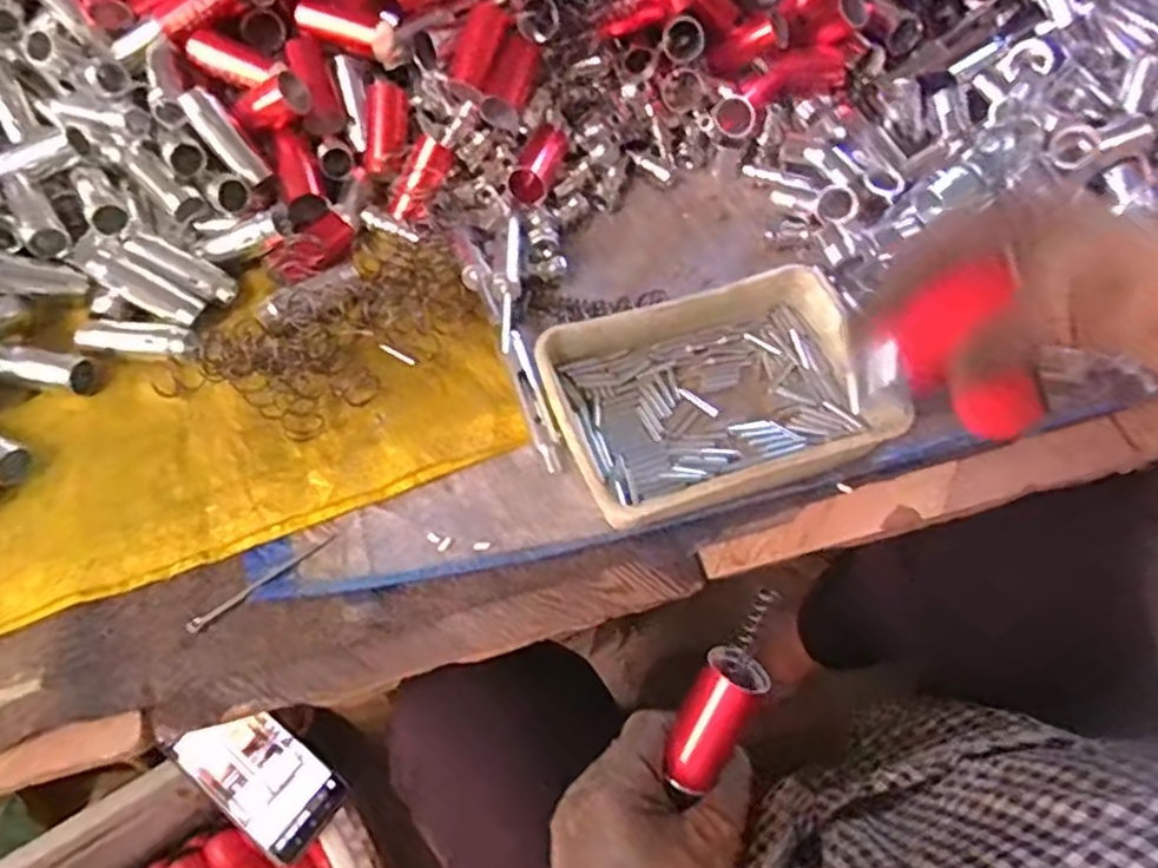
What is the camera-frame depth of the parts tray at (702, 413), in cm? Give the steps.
Edges: (592, 498), (913, 406)
True span across the line of sight ~ 20.9 cm
Span in pixels = sqrt((913 - 592)**2 + (498 - 406)**2) = 334 px
Focal length ~ 760 px
Depth = focal length * true span / span in pixels = 760 * 20.9 / 334 = 47.6 cm
